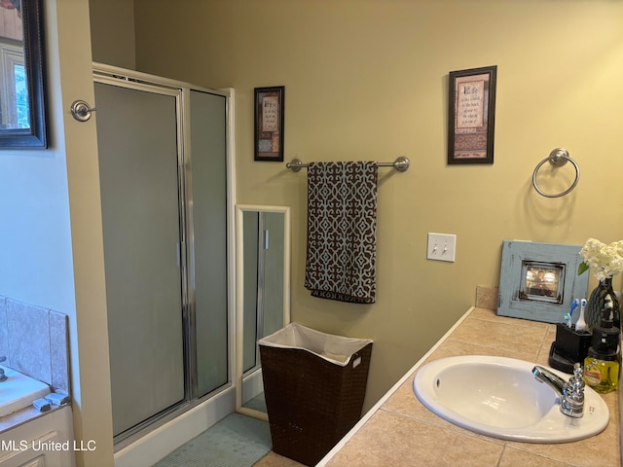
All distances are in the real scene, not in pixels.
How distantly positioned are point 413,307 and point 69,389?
1.43m

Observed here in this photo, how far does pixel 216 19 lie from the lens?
2.50 metres

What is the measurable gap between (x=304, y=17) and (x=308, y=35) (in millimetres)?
90

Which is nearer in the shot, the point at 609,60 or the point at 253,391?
the point at 609,60

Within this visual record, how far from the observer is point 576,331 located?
1357 mm

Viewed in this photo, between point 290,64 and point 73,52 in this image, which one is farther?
point 290,64

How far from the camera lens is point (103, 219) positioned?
6.31ft

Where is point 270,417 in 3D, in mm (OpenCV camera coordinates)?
(-204, 908, 2256)

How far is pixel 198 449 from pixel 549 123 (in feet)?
7.13

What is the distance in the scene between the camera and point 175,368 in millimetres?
2338

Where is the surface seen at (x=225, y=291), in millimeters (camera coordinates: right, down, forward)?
(-486, 327, 2586)

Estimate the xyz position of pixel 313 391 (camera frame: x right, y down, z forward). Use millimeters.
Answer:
(11, 718, 2078)

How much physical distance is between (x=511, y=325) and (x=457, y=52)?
1124 mm

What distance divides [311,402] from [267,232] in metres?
0.92

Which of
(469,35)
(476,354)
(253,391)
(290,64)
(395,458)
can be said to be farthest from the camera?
(253,391)

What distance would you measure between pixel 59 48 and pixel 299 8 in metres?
1.21

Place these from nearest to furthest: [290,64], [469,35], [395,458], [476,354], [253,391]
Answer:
1. [395,458]
2. [476,354]
3. [469,35]
4. [290,64]
5. [253,391]

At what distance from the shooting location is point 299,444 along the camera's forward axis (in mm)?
2182

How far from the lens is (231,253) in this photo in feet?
8.39

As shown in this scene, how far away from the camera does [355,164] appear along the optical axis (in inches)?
81.9

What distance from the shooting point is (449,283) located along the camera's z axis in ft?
6.60

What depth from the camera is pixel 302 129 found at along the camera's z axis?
2.31 meters

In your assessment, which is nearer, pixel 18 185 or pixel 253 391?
pixel 18 185
